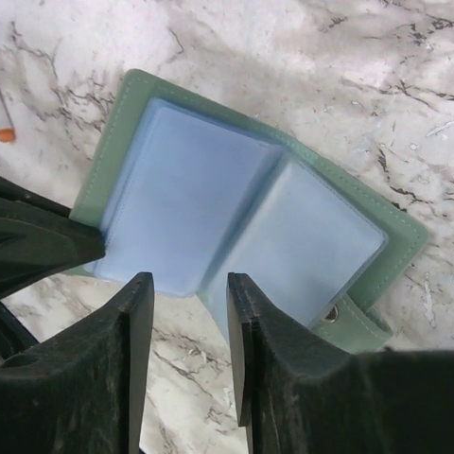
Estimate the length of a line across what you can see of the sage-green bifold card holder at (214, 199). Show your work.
True size ~ 13.8 cm
Edge pixels: (94, 166), (384, 290)
Size in pixels = sqrt((384 - 94)**2 + (290 - 166)**2) = 315 px
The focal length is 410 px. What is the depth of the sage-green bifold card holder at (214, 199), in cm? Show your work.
Distance = focal length * true size / size in pixels = 410 * 13.8 / 315 = 18.0 cm
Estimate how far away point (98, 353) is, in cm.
7.7
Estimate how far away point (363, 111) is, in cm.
17.7
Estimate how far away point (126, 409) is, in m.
0.090
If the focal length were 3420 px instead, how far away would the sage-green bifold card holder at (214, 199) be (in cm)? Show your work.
Distance = focal length * true size / size in pixels = 3420 * 13.8 / 315 = 149.8 cm
